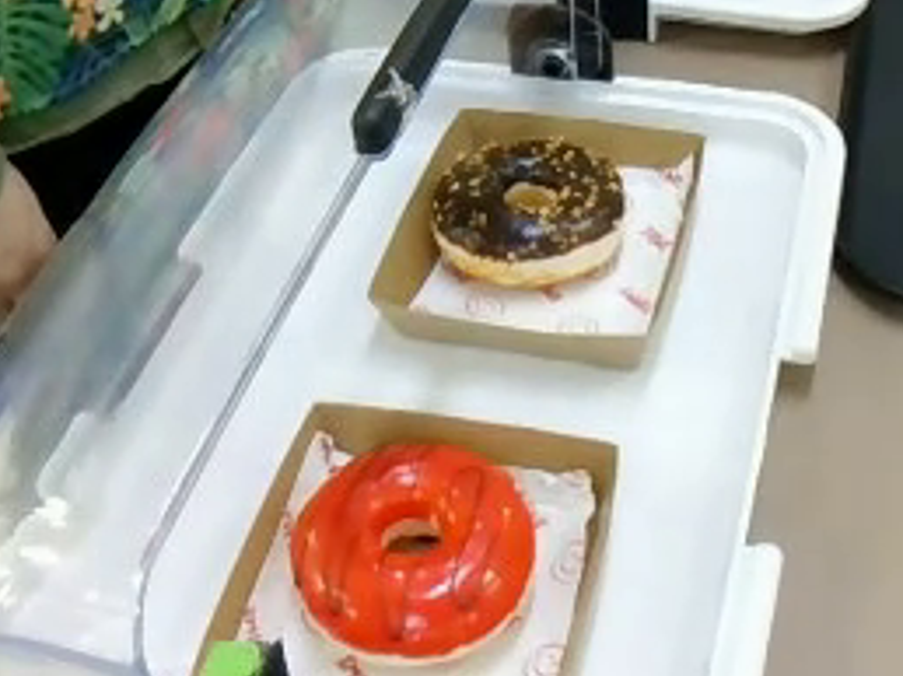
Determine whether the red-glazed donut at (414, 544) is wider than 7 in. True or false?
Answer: False.
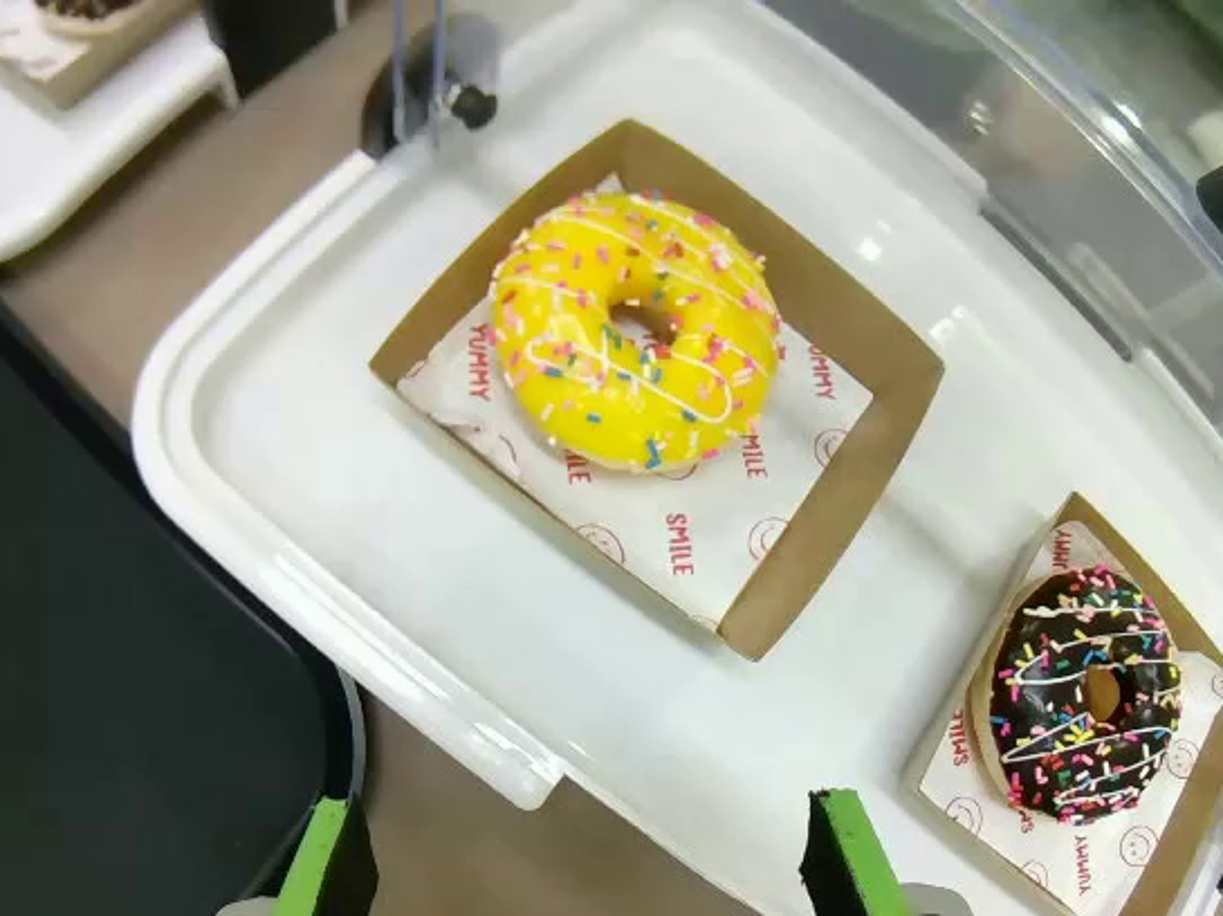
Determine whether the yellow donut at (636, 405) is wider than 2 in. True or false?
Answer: True.
